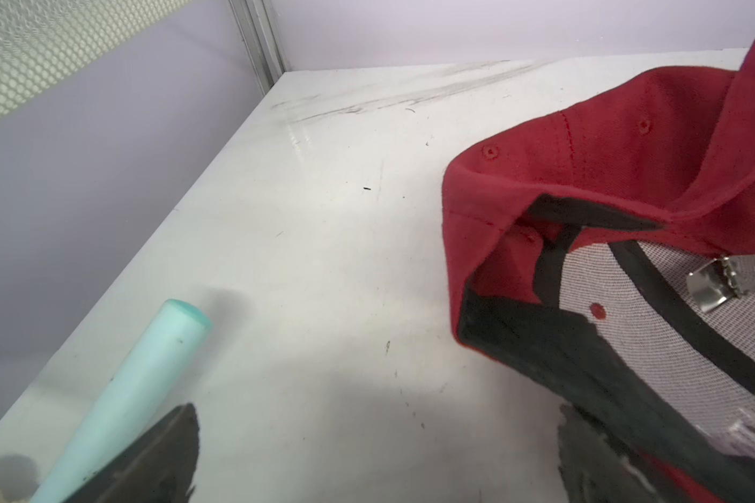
> If the hand keeps moving straight where it points, how far until the fingertips are level with the strap at 724,355?
Around 2.0 inches.
> For alignment with the strap at 724,355, is a rightward move of the end effector required?
Yes.
> From the tips of the fingers, how far forward along the approach axis is the metal buckle?
Around 2.7 inches.
